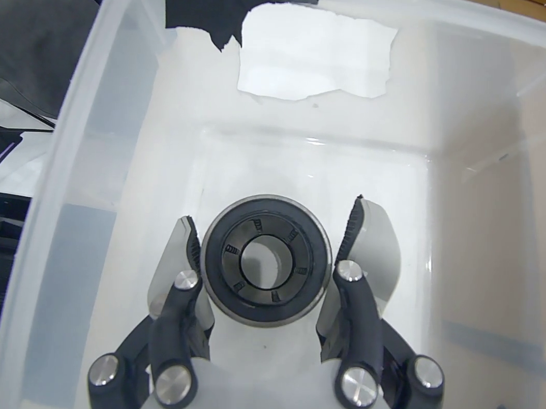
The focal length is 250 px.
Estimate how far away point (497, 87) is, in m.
0.115
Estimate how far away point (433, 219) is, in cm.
17.0
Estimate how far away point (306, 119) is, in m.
0.164
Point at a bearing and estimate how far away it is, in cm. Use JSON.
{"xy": [266, 296], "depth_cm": 9.8}
